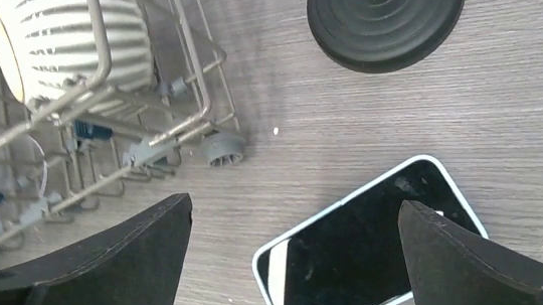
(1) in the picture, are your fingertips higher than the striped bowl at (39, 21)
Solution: No.
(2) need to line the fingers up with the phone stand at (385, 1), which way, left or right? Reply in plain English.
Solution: Confirmed: right.
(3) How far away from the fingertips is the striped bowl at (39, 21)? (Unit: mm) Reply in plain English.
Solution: Distance is 185 millimetres.
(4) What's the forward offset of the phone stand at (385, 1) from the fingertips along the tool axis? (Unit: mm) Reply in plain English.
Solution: 176 millimetres or so.
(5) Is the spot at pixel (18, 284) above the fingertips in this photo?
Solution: No.
